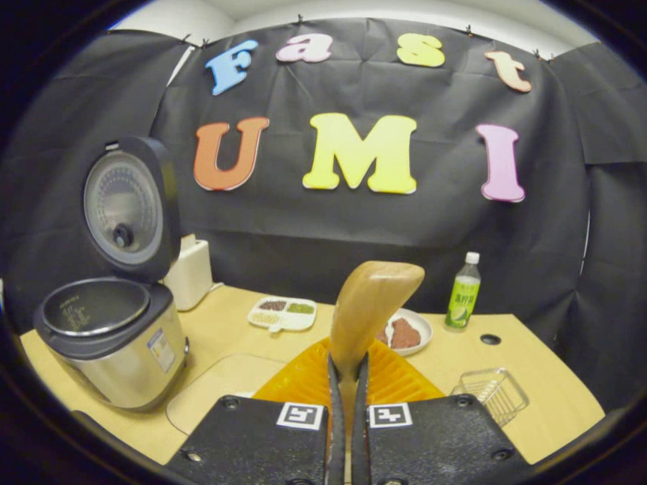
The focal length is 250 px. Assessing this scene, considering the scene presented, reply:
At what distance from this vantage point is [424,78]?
59.3 centimetres

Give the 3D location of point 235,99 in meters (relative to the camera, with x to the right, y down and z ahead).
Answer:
(-0.339, -0.603, 0.710)

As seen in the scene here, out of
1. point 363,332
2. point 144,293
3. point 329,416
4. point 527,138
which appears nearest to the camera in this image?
point 329,416

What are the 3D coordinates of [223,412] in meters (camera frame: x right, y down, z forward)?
(-0.035, 0.064, 0.056)

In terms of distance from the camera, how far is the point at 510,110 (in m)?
0.520

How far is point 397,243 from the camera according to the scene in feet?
2.226

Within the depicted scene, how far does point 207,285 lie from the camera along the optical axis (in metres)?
0.645

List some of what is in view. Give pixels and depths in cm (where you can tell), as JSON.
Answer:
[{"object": "bench", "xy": [533, 388]}, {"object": "spoon", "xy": [371, 305], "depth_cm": 8.7}, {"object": "lid", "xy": [124, 206]}]

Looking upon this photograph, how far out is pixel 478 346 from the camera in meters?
0.390

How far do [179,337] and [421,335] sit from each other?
0.459 metres

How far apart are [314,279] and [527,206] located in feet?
2.490

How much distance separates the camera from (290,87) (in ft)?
2.225

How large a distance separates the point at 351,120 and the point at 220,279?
29.58 inches

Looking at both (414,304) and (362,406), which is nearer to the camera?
(362,406)

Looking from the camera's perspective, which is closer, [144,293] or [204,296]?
[144,293]

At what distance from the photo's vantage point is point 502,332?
429 mm

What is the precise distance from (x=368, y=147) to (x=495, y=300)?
70.4 cm

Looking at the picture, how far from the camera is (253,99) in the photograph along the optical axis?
2.302 ft
